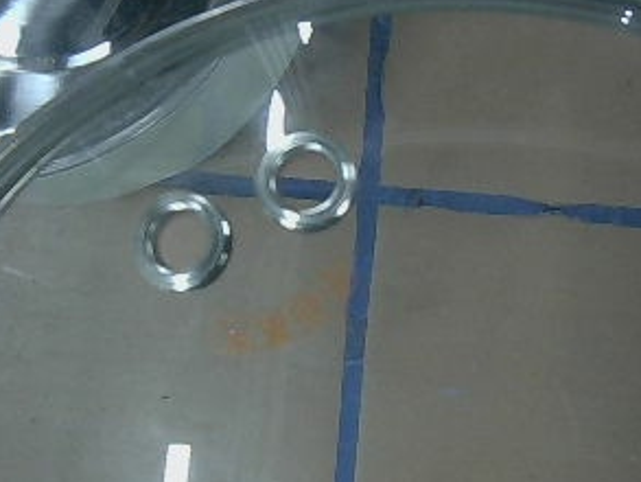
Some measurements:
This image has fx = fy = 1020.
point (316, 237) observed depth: 506 mm
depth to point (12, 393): 466 mm
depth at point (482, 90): 499 mm
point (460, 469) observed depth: 505 mm
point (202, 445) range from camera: 485 mm
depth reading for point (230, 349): 496 mm
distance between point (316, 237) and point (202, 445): 115 mm
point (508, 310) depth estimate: 501 mm
